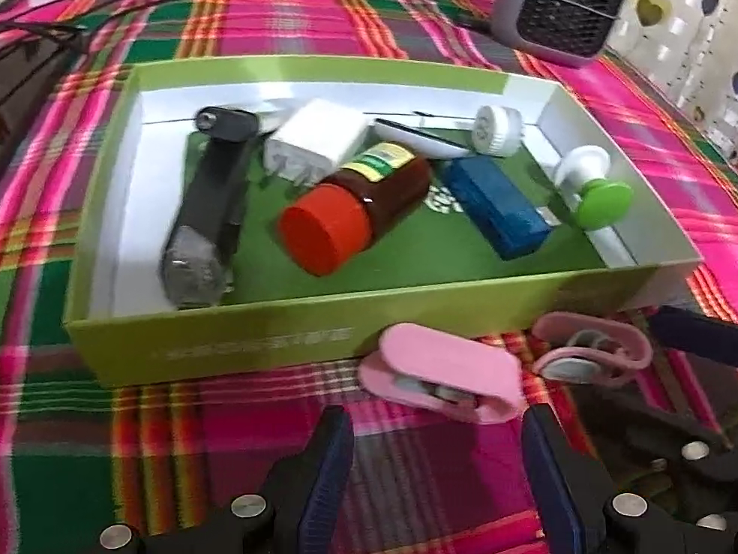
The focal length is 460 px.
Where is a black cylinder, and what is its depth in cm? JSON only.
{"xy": [229, 124], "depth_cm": 14.1}
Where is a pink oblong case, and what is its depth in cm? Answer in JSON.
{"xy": [442, 377], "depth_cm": 12.9}
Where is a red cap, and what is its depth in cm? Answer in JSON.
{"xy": [325, 229], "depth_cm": 13.9}
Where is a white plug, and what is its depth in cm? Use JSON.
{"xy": [319, 144], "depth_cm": 17.7}
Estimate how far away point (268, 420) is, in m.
0.13
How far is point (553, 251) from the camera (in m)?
0.21
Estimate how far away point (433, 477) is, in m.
0.13
